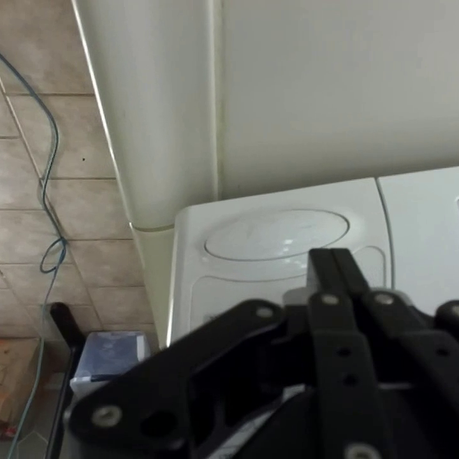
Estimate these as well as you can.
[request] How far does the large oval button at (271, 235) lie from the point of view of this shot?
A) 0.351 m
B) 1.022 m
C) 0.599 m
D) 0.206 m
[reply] D)
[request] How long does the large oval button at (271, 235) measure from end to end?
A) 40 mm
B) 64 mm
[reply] B)
